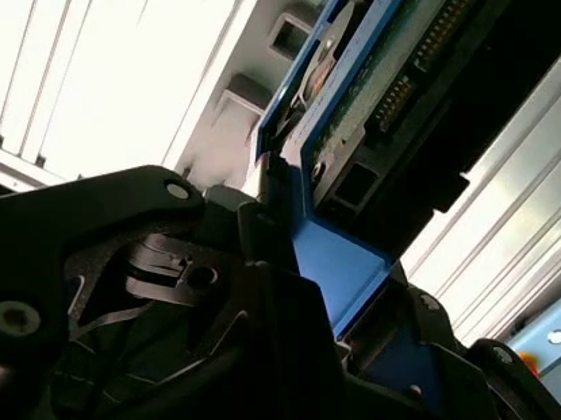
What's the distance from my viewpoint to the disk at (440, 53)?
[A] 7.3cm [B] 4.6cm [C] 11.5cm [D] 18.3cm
C

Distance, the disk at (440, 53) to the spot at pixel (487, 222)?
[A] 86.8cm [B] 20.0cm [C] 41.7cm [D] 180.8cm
C

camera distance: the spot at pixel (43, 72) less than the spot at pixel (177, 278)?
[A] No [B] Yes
A

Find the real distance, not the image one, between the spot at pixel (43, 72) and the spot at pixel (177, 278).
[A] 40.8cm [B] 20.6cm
A

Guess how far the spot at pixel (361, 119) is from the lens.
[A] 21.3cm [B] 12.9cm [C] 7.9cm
B

